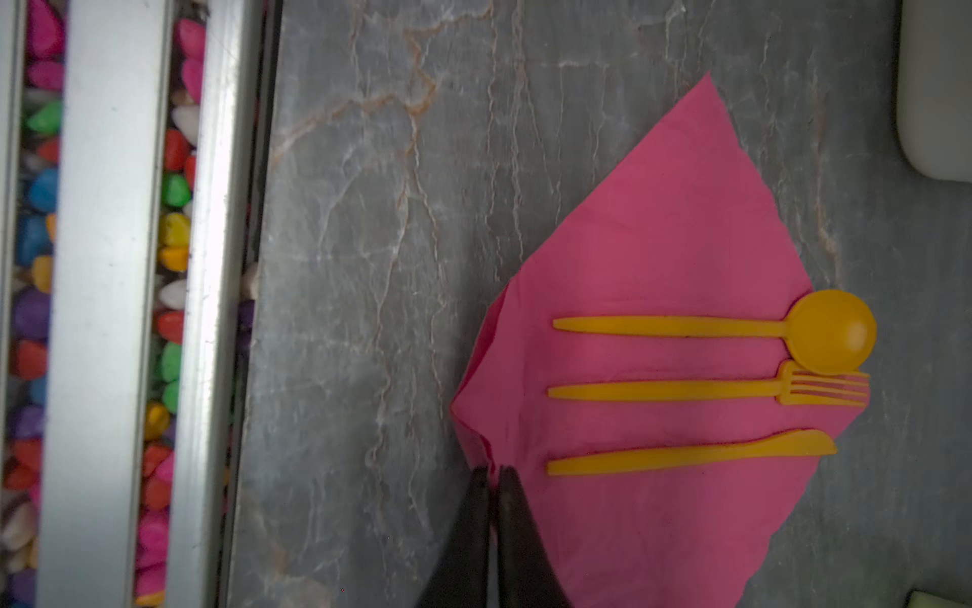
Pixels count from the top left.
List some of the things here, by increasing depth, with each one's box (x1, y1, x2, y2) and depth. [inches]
- colorful pebble: [164, 129, 190, 172], 3.8 in
- colorful pebble: [171, 105, 199, 146], 3.8 in
- colorful pebble: [162, 173, 192, 208], 3.9 in
- colorful pebble: [159, 212, 190, 247], 3.9 in
- colorful pebble: [159, 247, 189, 272], 3.9 in
- colorful pebble: [158, 279, 187, 311], 4.0 in
- colorful pebble: [156, 310, 184, 344], 4.0 in
- colorful pebble: [144, 401, 171, 441], 4.0 in
- colorful pebble: [159, 342, 181, 383], 4.1 in
- yellow plastic spoon: [553, 290, 877, 375], 6.7 in
- yellow plastic fork: [548, 360, 869, 407], 7.0 in
- yellow plastic fork: [547, 430, 837, 476], 7.3 in

